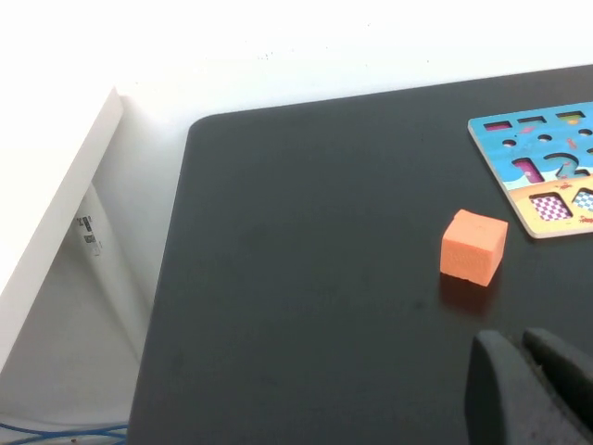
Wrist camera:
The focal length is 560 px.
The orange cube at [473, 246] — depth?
Around 0.411m.
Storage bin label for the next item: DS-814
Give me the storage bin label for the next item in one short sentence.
The storage bin label is DS-814.
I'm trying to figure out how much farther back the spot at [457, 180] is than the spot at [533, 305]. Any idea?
0.130m behind.
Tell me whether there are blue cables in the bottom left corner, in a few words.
Yes, there are.
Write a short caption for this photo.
Robot workspace with block and puzzle board
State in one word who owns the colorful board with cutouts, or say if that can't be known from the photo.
Unknown
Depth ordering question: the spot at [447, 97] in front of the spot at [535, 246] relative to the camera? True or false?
false
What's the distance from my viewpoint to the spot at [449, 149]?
0.574m from the camera.
